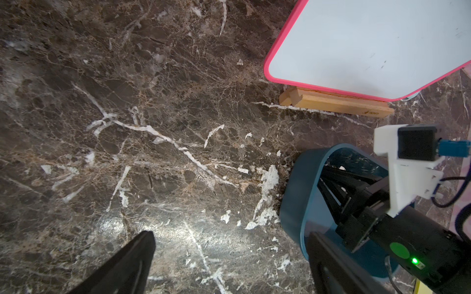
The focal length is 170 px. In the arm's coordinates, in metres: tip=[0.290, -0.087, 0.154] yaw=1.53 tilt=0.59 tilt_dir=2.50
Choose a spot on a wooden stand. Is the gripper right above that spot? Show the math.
Wooden stand: at (305, 98)
Spot straight below the gripper: (193, 187)
Error right in the picture ≈ 0.130 m
Error up in the picture ≈ 0.108 m
Picture right, in the arm's axes = (cos(yaw), sin(yaw)) = (cos(1.53), sin(1.53)) = (0.041, 0.999)
Picture up, in the arm's axes = (-sin(yaw), cos(yaw)) = (-0.999, 0.041)
Move = error right * picture right + error up * picture up = 0.130 * (0.041, 0.999) + 0.108 * (-0.999, 0.041) = (-0.103, 0.134) m
Target = tip + move = (0.290, -0.087) + (-0.103, 0.134) = (0.187, 0.047) m
Distance to move = sqrt((-0.103)^2 + 0.134^2) = 0.169 m
Lined up (within 0.02 m)? 0.169 >= 0.02, so no
